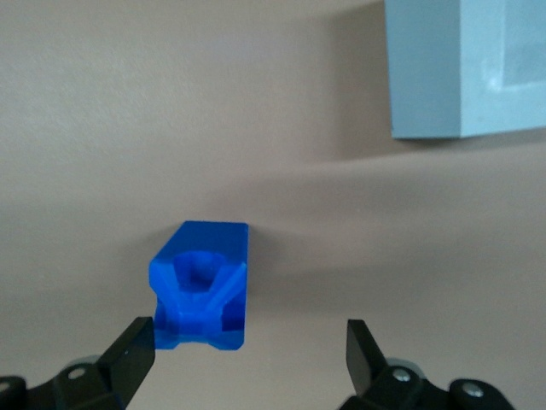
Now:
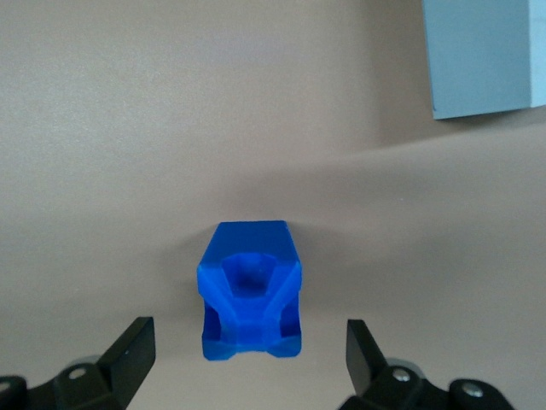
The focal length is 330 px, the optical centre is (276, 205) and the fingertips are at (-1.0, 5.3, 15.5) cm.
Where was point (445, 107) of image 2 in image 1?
[400, 127]
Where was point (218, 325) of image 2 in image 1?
[164, 315]
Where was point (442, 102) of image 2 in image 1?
[398, 122]
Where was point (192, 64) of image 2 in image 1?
[166, 69]
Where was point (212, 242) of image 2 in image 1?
[172, 239]
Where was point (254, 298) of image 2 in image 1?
[198, 293]
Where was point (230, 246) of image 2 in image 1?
[186, 244]
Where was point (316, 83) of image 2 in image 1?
[284, 96]
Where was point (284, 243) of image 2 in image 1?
[237, 244]
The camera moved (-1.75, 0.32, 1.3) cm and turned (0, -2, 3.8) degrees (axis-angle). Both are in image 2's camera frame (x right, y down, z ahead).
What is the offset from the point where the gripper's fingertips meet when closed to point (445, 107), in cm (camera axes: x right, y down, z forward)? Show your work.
In image 1: (400, 127)
Lens distortion: small
Without the rotation = (400, 127) rotated by (0, 2, -3.8) degrees = (408, 117)
Shift in x = 408 − 445 = -37 px
Pixels from centre = 408 − 276 = 132 px
Depth = (focal length × move right − pixels from centre × move ahead) / shift = (330 × (-1.75) − 132 × 1.3) / (-37) = (-577.5 − 171.6) / (-37) = -749.1 / (-37) = 20.2 cm
Right of the camera = (x − centre x) × depth / focal length = (445 − 276) × 20.2 / 330 = 10.3 cm
Down from the camera = (y − centre y) × depth / focal length = (107 − 205) × 20.2 / 330 = -6.0 cm
Offset = (right, down, depth) − fingertips = (10.3, -6.0, 20.2) − (-1.0, 5.3, 15.5) = (11.3, -11.3, 4.7) cm
If I closed now, would that point be between the fingertips? no
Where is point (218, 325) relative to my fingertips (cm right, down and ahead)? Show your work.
In image 1: (164, 315)
Lens distortion: small
Without the rotation = (164, 315) rotated by (0, 2, -3.8) degrees = (184, 321)
Shift in x = 184 − 218 = -34 px
Pixels from centre = 184 − 276 = -92 px
Depth = (focal length × move right − pixels from centre × move ahead) / shift = (330 × (-1.75) − (-92) × 1.3) / (-34) = (-577.5 − (-119.6)) / (-34) = -457.9 / (-34) = 13.5 cm
Right of the camera = (x − centre x) × depth / focal length = (218 − 276) × 13.5 / 330 = -2.4 cm
Down from the camera = (y − centre y) × depth / focal length = (325 − 205) × 13.5 / 330 = 4.9 cm
Offset = (right, down, depth) − fingertips = (-2.4, 4.9, 13.5) − (-1.0, 5.3, 15.5) = (-1.4, -0.4, -2.0) cm
If I closed now, would that point be between the fingertips? yes
